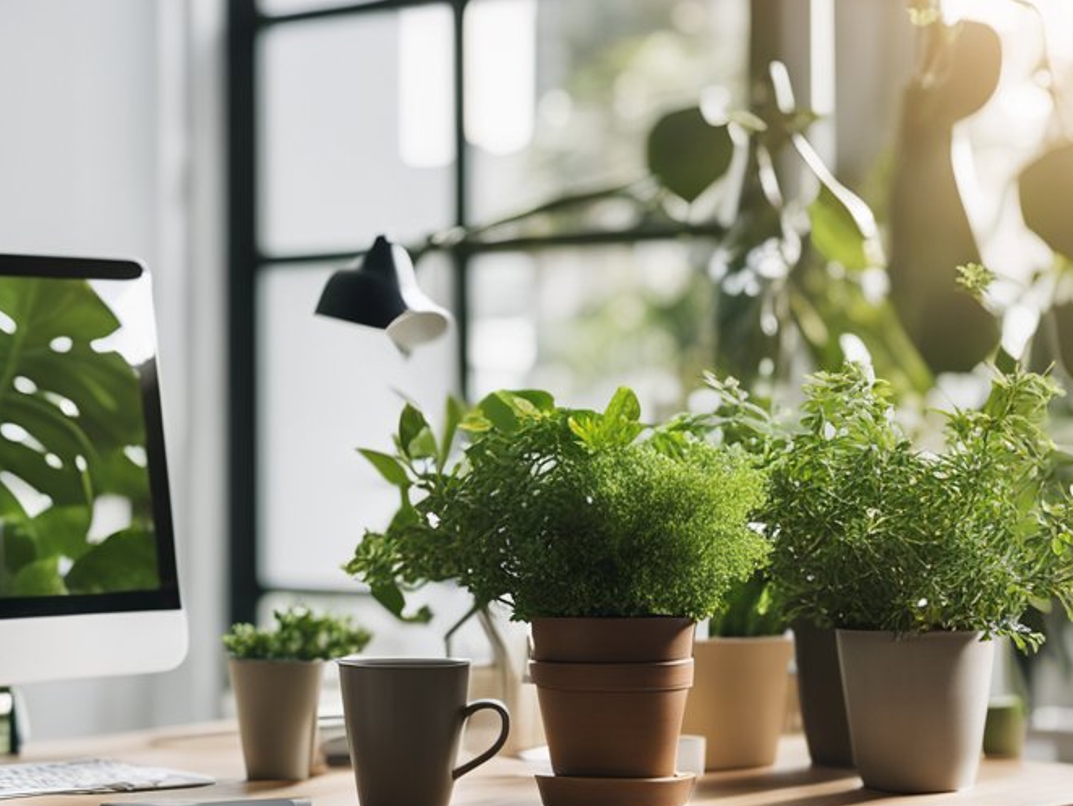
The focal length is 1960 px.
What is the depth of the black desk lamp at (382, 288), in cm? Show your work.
Endpoints: (341, 268), (412, 354)
Actual size ~ 10.8 cm
Size in the image = sqrt((412 - 341)**2 + (354 - 268)**2) = 112 px
Depth = focal length * actual size / size in the image = 1960 * 10.8 / 112 = 189.0 cm
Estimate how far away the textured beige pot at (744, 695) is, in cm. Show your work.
Endpoints: (736, 637), (736, 770)
Actual size ~ 12.4 cm
Size in the image = 770 - 637 = 133 px
Depth = focal length * actual size / size in the image = 1960 * 12.4 / 133 = 182.7 cm
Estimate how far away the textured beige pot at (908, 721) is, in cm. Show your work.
Endpoints: (836, 643), (1000, 644)
Actual size ~ 13.9 cm
Size in the image = sqrt((1000 - 836)**2 + (644 - 643)**2) = 164 px
Depth = focal length * actual size / size in the image = 1960 * 13.9 / 164 = 166.1 cm
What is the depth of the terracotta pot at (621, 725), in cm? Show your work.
Endpoints: (532, 680), (692, 680)
Actual size ~ 12.4 cm
Size in the image = 692 - 532 = 160 px
Depth = focal length * actual size / size in the image = 1960 * 12.4 / 160 = 151.9 cm
